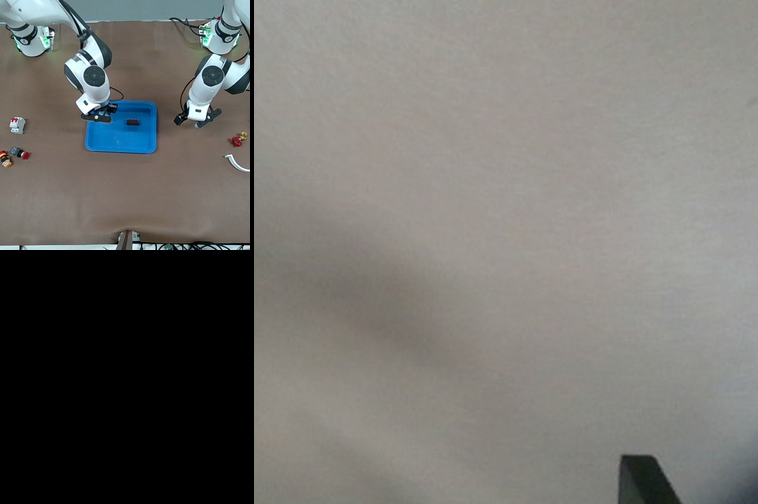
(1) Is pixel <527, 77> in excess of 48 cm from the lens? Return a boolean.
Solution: False
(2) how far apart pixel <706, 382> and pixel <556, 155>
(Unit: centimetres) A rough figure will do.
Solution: 9 cm
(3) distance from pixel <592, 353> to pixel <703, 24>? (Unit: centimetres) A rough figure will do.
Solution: 11 cm
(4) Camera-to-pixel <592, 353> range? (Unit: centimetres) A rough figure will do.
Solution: 23 cm
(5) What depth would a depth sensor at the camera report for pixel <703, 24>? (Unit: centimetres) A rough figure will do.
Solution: 22 cm
